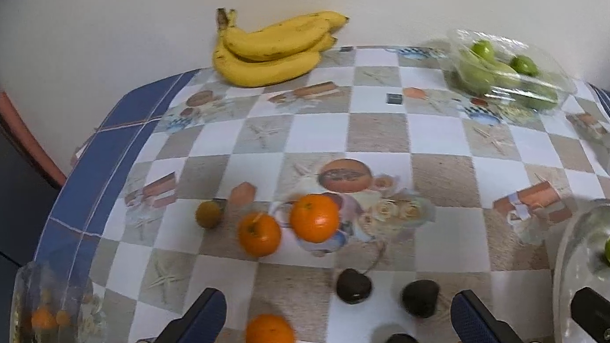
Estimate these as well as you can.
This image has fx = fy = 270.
<question>Suppose a sheet of paper hides the photo's left half. Would most of the small tan round fruit at [207, 215] be hidden?</question>
<answer>yes</answer>
<question>If the image were flipped left-to-right, on which side of the orange at [315, 213] would the small tan round fruit at [207, 215] be, left or right?</question>
<answer>right</answer>
